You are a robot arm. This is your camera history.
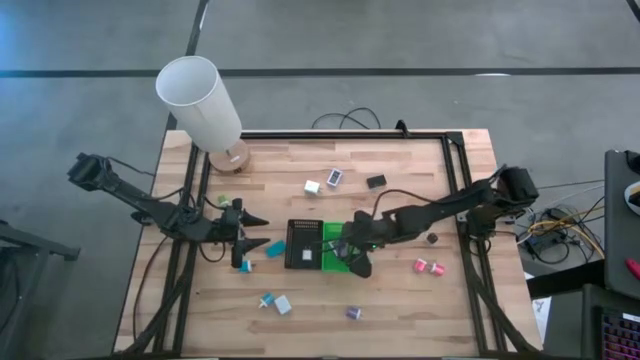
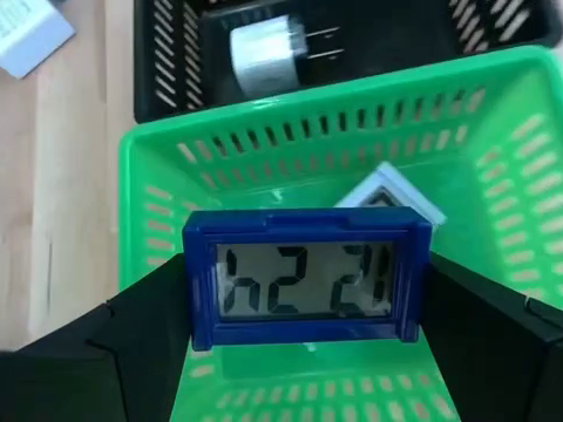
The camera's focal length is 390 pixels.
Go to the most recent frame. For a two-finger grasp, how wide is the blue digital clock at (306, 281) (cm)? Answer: Roughly 3.4 cm.
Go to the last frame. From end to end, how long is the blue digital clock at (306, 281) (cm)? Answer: Roughly 5.8 cm.
